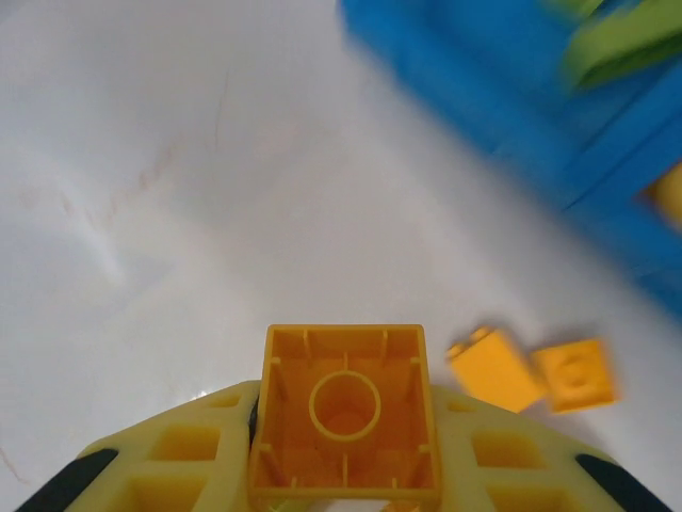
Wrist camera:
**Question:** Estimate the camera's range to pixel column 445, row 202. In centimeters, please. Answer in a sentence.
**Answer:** Pixel column 445, row 202 appears at a camera distance of 24.3 cm.

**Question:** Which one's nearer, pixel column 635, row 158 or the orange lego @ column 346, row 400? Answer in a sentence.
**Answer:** When pixel column 635, row 158 and the orange lego @ column 346, row 400 are compared by distance to the camera, the closer is the orange lego @ column 346, row 400.

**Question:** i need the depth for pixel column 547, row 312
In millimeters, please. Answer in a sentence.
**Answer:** The camera sees pixel column 547, row 312 at a depth of 225 mm.

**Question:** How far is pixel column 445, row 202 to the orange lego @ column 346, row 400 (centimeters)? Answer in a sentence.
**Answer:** From pixel column 445, row 202 to the orange lego @ column 346, row 400 it is 17.9 cm.

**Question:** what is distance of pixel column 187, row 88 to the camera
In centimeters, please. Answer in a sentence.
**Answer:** From the lens, pixel column 187, row 88 is about 28.4 cm away.

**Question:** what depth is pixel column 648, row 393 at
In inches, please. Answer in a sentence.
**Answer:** In camera coordinates, pixel column 648, row 393 has a depth of 8.3 in.

